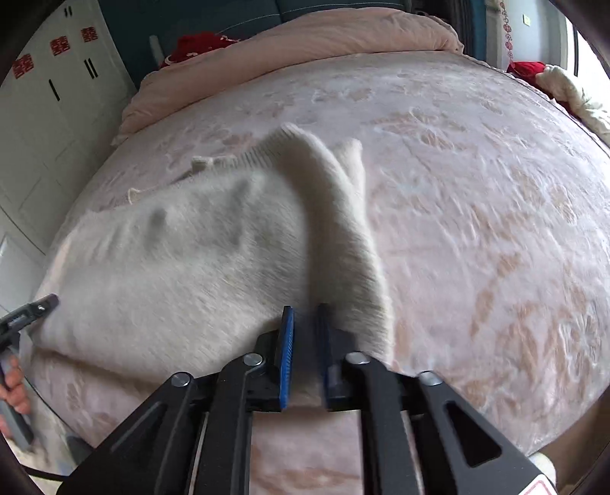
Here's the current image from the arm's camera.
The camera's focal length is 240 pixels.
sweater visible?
Yes.

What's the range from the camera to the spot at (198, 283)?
14.8 centimeters.

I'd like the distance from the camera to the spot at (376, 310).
10.7 centimeters.

